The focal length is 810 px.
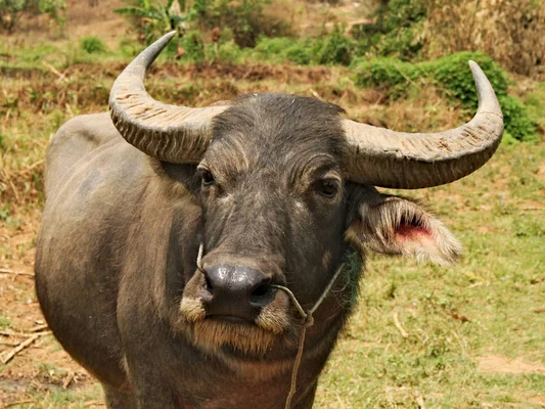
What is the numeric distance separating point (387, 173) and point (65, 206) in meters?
1.77

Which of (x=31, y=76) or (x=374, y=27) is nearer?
(x=31, y=76)

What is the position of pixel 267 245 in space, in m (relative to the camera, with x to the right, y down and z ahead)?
(-0.02, 0.13, 2.46)

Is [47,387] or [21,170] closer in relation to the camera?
[47,387]

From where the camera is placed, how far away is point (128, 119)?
2.92 meters

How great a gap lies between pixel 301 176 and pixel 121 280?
0.98 meters

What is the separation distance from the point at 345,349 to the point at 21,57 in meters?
13.1

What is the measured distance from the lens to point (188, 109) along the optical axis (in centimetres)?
302

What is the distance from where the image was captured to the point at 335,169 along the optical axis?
2.75 meters

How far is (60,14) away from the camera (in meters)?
30.6

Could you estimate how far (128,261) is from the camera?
3.20 meters

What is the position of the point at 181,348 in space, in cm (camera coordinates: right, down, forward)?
(-32, 51, 285)

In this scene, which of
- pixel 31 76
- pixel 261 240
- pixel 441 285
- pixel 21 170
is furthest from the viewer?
pixel 31 76

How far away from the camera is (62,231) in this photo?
3762 mm

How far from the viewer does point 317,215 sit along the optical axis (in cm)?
271

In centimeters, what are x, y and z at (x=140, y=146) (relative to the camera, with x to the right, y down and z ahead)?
(-48, -21, 293)

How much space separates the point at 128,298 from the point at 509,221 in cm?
587

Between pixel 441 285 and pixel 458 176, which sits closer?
pixel 458 176

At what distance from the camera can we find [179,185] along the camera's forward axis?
2960 millimetres

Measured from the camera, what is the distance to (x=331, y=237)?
281 cm

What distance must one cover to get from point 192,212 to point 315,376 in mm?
798

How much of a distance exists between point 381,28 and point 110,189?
18069 mm

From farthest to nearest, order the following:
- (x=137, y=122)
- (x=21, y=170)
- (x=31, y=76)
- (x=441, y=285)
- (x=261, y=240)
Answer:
1. (x=31, y=76)
2. (x=21, y=170)
3. (x=441, y=285)
4. (x=137, y=122)
5. (x=261, y=240)
